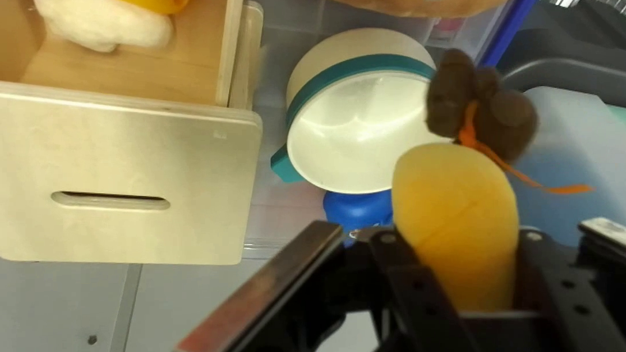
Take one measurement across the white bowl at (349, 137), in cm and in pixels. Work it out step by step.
True size ≈ 13.1 cm
Opposite edges: (351, 193), (386, 30)
Size in the image = √((386 - 351)² + (193 - 30)²) = 167 px
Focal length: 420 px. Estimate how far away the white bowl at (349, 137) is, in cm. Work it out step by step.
Depth = focal length · true size / size in the image = 420 · 13.1 / 167 = 32.9 cm
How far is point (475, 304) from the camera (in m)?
0.122
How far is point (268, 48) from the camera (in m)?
0.304
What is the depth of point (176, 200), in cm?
24.6
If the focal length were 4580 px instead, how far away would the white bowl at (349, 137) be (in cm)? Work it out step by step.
Depth = focal length · true size / size in the image = 4580 · 13.1 / 167 = 359.3 cm
